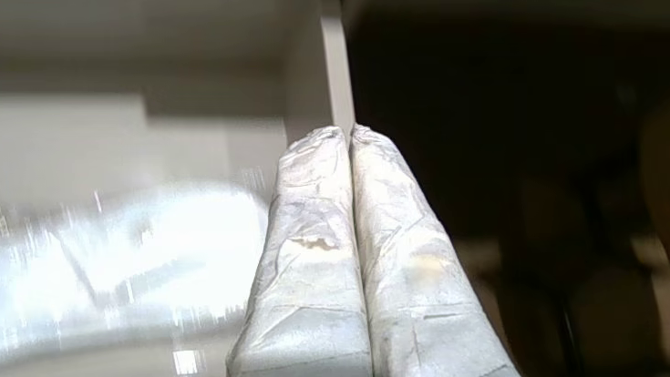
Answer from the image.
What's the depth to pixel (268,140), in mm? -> The camera is separated from pixel (268,140) by 539mm.
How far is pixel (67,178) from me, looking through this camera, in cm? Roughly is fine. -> From the lens, pixel (67,178) is about 48cm away.
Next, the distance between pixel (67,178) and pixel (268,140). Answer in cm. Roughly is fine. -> The segment joining pixel (67,178) and pixel (268,140) has a length of 18cm.
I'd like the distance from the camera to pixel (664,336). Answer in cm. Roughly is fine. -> Seen from the camera, pixel (664,336) lies at a depth of 107cm.
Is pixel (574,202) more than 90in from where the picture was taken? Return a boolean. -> false
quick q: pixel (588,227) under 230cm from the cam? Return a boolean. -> true
